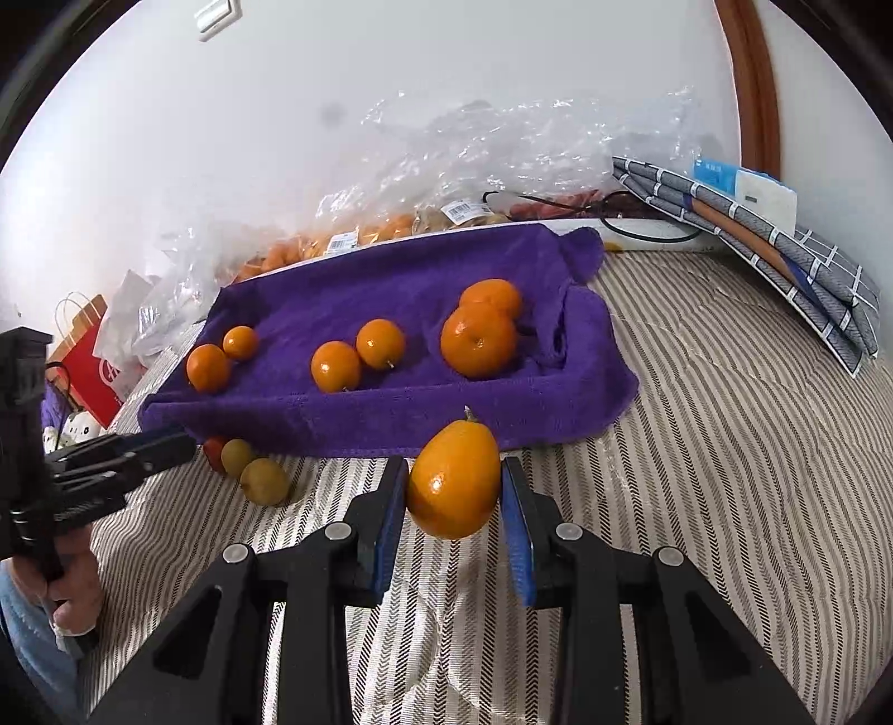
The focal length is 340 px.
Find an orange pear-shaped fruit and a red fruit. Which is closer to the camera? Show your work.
Orange pear-shaped fruit: at (455, 479), depth ~ 10.1 cm
Red fruit: at (212, 450), depth ~ 18.0 cm
Compare the depths: 10.1 < 18.0
Answer: orange pear-shaped fruit
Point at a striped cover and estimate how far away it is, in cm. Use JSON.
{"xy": [725, 446], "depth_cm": 13.0}
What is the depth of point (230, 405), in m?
0.18
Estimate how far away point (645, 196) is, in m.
0.27
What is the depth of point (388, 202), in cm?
40.3
